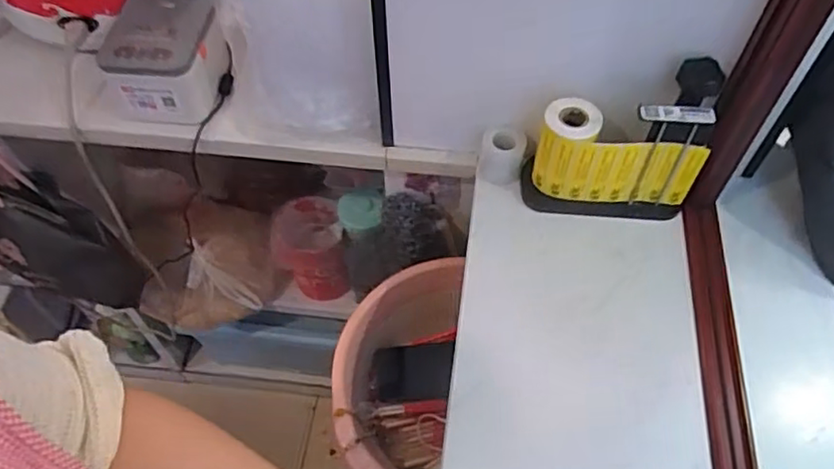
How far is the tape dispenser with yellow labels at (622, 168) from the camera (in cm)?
66.7
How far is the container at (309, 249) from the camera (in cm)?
112.5
